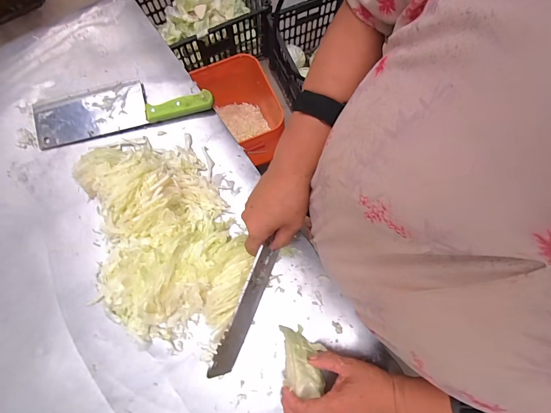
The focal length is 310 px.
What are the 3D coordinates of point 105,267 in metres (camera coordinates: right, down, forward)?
(-0.250, 0.090, 0.461)

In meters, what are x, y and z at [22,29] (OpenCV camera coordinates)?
(-1.174, -0.823, 1.457)

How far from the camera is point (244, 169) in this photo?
515mm

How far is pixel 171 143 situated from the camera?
0.511 m

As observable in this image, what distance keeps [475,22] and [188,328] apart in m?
0.468

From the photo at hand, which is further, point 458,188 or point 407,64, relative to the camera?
point 407,64

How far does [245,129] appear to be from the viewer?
1.210 metres

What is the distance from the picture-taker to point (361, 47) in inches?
12.07

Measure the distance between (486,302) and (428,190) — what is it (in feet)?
0.224

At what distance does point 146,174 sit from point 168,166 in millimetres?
48

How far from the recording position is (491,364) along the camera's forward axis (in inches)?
6.99

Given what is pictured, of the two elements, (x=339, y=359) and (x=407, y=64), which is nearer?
(x=407, y=64)

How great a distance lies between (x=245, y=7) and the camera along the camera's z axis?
1.329 meters

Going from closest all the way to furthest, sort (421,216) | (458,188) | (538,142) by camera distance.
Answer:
(538,142) < (458,188) < (421,216)

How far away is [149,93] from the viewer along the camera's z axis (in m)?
0.537

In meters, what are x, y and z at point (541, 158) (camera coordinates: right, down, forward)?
(0.114, -0.021, 0.135)

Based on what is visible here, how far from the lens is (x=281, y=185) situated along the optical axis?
13.99 inches

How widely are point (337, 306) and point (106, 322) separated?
34.2cm

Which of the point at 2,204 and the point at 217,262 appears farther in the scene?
the point at 2,204

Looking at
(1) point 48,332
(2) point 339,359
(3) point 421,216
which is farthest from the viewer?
(1) point 48,332

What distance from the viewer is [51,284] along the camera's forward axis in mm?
468

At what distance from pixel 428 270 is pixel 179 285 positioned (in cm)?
33.0

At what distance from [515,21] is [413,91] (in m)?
0.061
